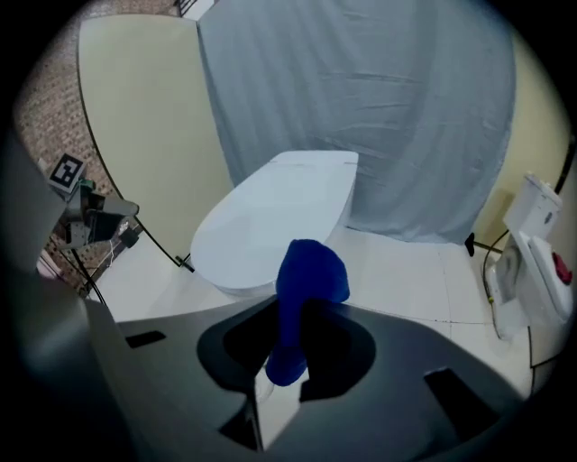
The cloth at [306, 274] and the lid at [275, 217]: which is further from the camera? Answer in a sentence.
Between the lid at [275, 217] and the cloth at [306, 274], the one that lies farther from the camera is the lid.
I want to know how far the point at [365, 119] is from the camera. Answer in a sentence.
The point at [365, 119] is at a depth of 50.6 cm.
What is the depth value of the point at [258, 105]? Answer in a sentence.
The depth of the point at [258, 105] is 66.6 cm.
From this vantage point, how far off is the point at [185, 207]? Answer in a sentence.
Relative to the camera, the point at [185, 207] sits at a depth of 79.8 cm.
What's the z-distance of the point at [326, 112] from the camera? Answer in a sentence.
Relative to the camera, the point at [326, 112] sits at a depth of 56.0 cm.
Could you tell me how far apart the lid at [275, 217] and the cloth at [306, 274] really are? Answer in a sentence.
The segment joining the lid at [275, 217] and the cloth at [306, 274] has a length of 23.8 cm.
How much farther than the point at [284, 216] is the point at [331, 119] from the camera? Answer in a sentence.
The distance from the camera to the point at [331, 119] exceeds that to the point at [284, 216] by 25.3 cm.
